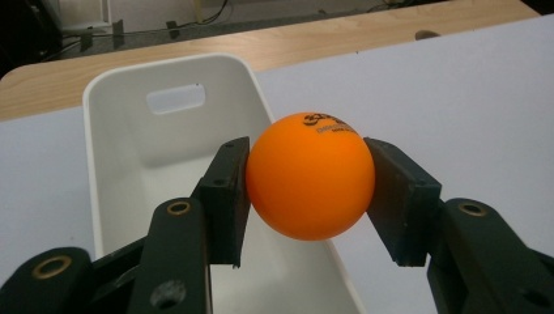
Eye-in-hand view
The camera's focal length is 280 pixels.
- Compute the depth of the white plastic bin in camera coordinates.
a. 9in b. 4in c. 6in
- a.
